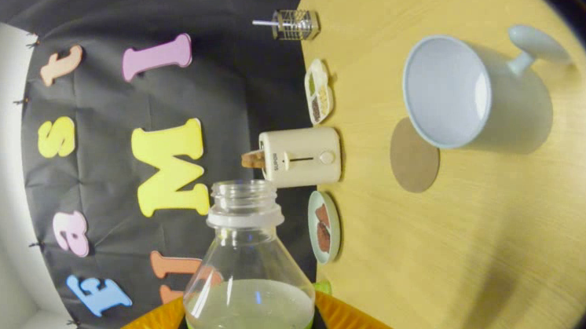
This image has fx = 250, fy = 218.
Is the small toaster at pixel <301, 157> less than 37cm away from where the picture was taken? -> no
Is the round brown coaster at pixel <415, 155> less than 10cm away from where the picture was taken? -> no
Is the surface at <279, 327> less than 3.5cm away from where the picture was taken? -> no
